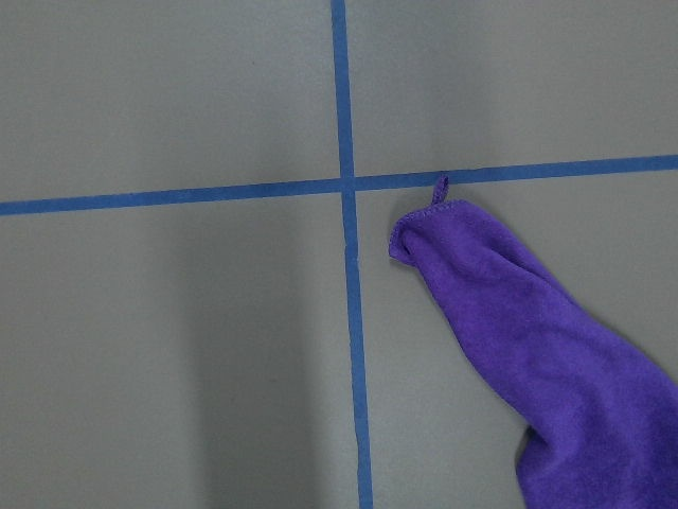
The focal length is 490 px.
Operator: How far from the camera would you say point (403, 341) is (cm)? A rough figure will do. Return JSON.
Robot: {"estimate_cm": 35}
Operator: Depth reading at point (455, 431) (cm)? A rough figure will do. Return JSON.
Robot: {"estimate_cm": 35}
Operator: How far away from the viewer does point (138, 108) sit (cm)? A rough figure will do. Return JSON.
Robot: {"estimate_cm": 36}
Operator: At what distance from the camera does point (373, 135) appear (cm)? A rough figure will do. Return JSON.
Robot: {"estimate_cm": 35}
Operator: What depth would a depth sensor at the camera report for point (301, 415) (cm)? A rough figure will do. Return JSON.
Robot: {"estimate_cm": 36}
